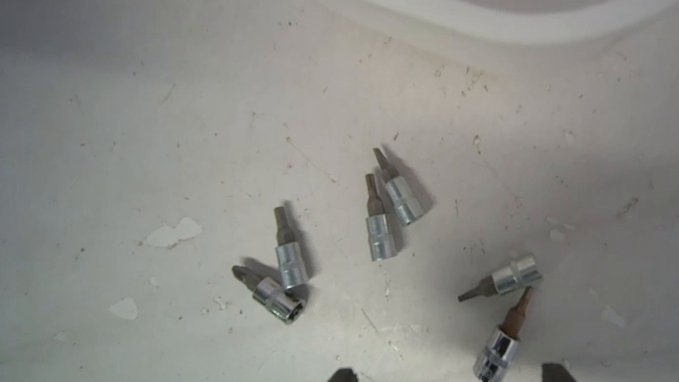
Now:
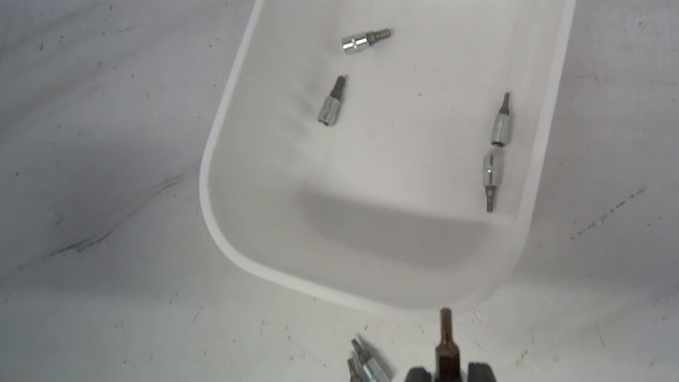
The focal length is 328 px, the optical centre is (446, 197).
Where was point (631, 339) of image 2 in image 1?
out of view
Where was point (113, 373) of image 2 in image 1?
[70, 157]
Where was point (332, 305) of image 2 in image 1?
[349, 101]
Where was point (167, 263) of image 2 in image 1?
[130, 21]
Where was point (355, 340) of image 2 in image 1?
[378, 150]
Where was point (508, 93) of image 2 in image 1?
out of view
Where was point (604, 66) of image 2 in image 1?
out of view
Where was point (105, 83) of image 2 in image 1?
out of view
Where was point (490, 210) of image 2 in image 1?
out of view
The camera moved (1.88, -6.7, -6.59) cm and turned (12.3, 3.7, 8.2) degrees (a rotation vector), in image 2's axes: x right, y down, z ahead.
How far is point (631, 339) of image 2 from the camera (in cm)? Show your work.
In image 1: out of view, so can't triangulate
Depth ≈ 19.0 cm
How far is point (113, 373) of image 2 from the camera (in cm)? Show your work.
In image 1: (70, 157)
Lens distortion: small, but non-square pixels can throw off triangulation
Depth ≈ 22.4 cm
